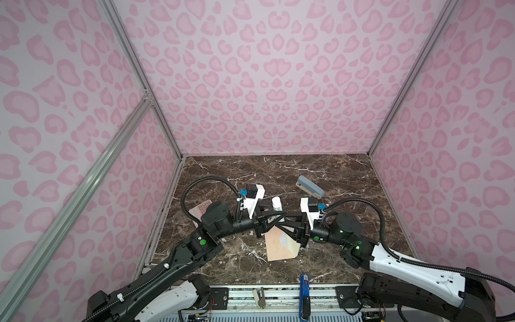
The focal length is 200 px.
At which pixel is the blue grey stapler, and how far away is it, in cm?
(303, 183), 103.2 cm
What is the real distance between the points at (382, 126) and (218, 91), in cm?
88.7
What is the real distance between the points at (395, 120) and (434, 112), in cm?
23.5
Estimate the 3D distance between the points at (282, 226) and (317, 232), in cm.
10.3
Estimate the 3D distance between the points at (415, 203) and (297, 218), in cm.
67.1
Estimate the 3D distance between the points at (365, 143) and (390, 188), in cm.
29.7
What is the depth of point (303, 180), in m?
1.034
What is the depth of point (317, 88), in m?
0.964
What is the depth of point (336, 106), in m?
1.032
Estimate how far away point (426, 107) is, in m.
0.856
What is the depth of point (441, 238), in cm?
79.2
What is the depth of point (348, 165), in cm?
117.6
